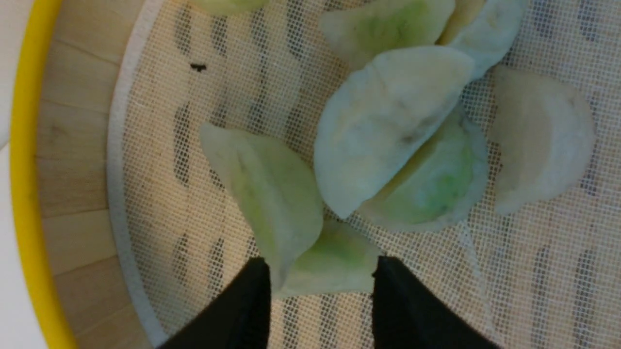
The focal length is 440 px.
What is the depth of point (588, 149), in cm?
13.7
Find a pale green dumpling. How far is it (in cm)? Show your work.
Position in the image: (425, 200)
Edges: (395, 230), (484, 138)
Size in pixels = √((484 − 395)² + (230 − 138)²) = 128 px
Actual size ≈ 4.1 cm
Depth = focal length × actual size / size in pixels = 440 × 4.1 / 128 = 14.1 cm
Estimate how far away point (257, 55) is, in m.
0.153
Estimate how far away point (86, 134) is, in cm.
14.0
